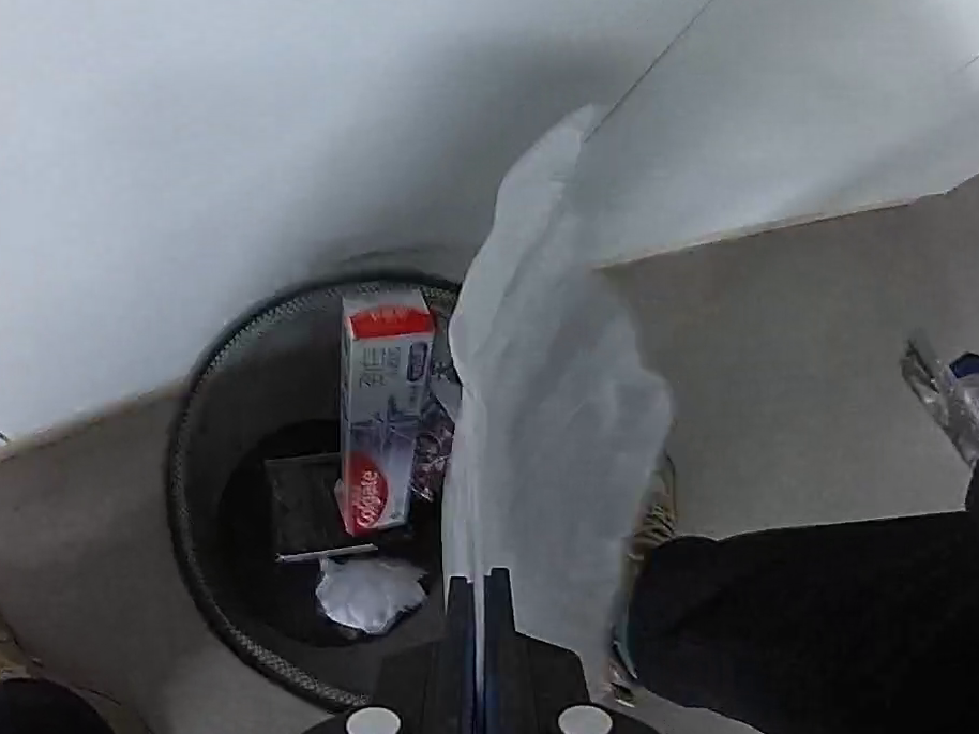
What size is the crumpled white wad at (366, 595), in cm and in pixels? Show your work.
Real size ≈ 9.4 cm
Endpoints: (315, 588), (424, 603)
Apparent size = √((424 - 315)² + (603 - 588)²) = 110 px
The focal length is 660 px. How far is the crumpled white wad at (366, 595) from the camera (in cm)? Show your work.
Depth = focal length · real size / apparent size = 660 · 9.4 / 110 = 56.4 cm
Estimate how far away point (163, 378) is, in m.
0.479
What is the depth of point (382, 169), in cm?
32.0
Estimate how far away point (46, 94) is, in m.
0.157
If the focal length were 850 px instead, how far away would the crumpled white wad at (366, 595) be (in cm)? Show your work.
Depth = focal length · real size / apparent size = 850 · 9.4 / 110 = 72.6 cm
